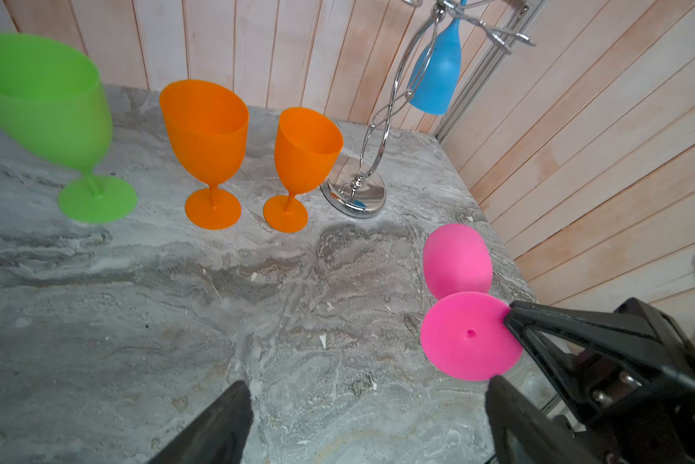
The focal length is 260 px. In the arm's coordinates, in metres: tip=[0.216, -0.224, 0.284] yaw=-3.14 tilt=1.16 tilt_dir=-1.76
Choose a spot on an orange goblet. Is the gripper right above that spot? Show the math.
Orange goblet: at (204, 111)
Spot straight below the gripper: (266, 439)
Gap right in the image ≈ -0.153 m
Gap up in the image ≈ 0.292 m
Image right, in the arm's axes = (cos(yaw), sin(yaw)) = (cos(-3.14), sin(-3.14)) = (-1.000, -0.002)
Image up, in the arm's axes = (-sin(yaw), cos(yaw)) = (0.002, -1.000)
Move = gap right × image right + gap up × image up = -0.153 × (-1.000, -0.002) + 0.292 × (0.002, -1.000) = (0.154, -0.292) m
Goal = tip + move = (0.216, -0.224) + (0.154, -0.292) = (0.370, -0.516) m
Distance to move = √(0.154² + (-0.292)²) = 0.330 m
Lined up (within 0.02 m)? 0.330 ≥ 0.02, so no
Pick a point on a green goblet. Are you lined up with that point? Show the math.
Green goblet: at (56, 118)
Spot straight below the gripper: (266, 439)
Gap right in the image ≈ -0.236 m
Gap up in the image ≈ 0.201 m
Image right, in the arm's axes = (cos(yaw), sin(yaw)) = (cos(-3.14), sin(-3.14)) = (-1.000, -0.002)
Image up, in the arm's axes = (-sin(yaw), cos(yaw)) = (0.002, -1.000)
Move = gap right × image right + gap up × image up = -0.236 × (-1.000, -0.002) + 0.201 × (0.002, -1.000) = (0.236, -0.201) m
Goal = tip + move = (0.216, -0.224) + (0.236, -0.201) = (0.452, -0.425) m
Distance to move = √(0.236² + (-0.201)²) = 0.310 m
Lined up (within 0.02 m)? 0.310 ≥ 0.02, so no
